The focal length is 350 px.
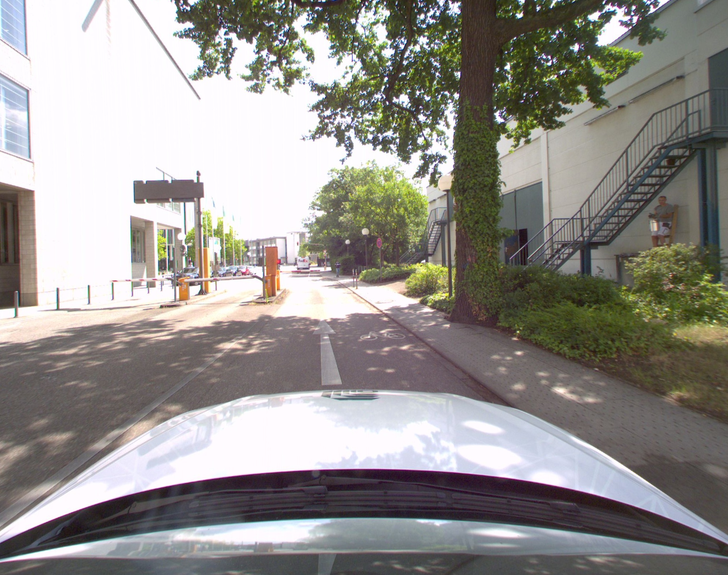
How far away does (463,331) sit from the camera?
696cm

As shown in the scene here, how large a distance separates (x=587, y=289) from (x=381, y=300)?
22.0 feet

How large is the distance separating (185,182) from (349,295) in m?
9.15

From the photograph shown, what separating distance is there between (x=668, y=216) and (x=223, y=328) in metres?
12.7

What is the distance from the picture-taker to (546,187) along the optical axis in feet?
52.4

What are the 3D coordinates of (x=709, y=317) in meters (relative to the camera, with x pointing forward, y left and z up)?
(6.17, -5.73, -0.47)

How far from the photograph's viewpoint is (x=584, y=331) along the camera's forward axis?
5.38 m

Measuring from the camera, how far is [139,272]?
89.2 feet

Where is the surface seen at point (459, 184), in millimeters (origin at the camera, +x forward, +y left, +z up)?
(7356, -2020, 2177)

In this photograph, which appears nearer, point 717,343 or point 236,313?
point 717,343

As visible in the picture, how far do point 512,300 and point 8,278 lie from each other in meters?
21.0

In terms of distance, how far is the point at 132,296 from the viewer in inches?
695

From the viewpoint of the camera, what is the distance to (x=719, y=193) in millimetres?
9422

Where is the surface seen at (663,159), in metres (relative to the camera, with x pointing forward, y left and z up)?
(9.61, -8.08, 3.43)

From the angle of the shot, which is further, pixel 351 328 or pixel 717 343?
pixel 351 328

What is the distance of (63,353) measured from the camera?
18.7 feet

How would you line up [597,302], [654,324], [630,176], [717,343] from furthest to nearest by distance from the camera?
[630,176], [597,302], [654,324], [717,343]

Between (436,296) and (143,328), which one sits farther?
(436,296)

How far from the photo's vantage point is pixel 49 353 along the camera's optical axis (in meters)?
5.70

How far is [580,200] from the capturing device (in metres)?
14.3

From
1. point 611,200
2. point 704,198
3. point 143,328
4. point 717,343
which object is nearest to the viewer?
point 717,343

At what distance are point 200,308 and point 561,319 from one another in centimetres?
1021

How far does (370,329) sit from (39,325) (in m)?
8.88
